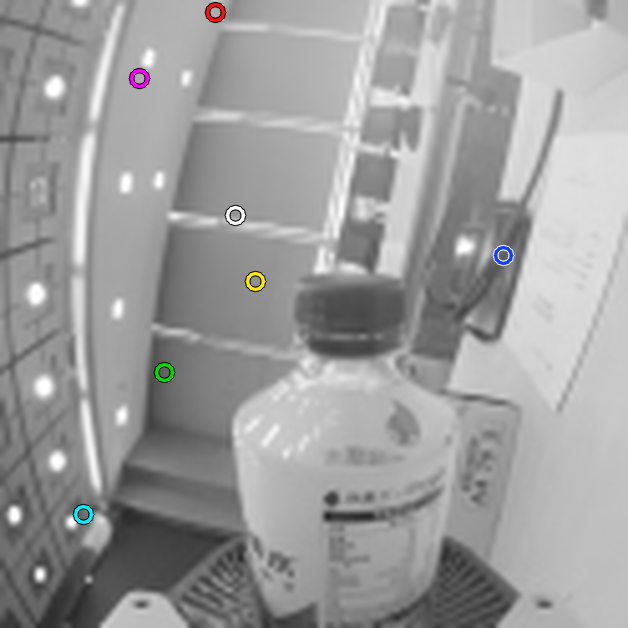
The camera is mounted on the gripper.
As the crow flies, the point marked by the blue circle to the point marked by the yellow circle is 469 cm.
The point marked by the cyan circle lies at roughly 368 cm from the camera.
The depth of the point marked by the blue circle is 57 cm.
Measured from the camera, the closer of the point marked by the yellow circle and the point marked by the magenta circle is the point marked by the magenta circle.
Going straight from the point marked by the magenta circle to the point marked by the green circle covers 350 cm.
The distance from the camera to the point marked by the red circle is 439 cm.
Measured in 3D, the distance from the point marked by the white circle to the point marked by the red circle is 269 cm.
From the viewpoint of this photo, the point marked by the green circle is 534 cm away.
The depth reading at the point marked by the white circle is 509 cm.
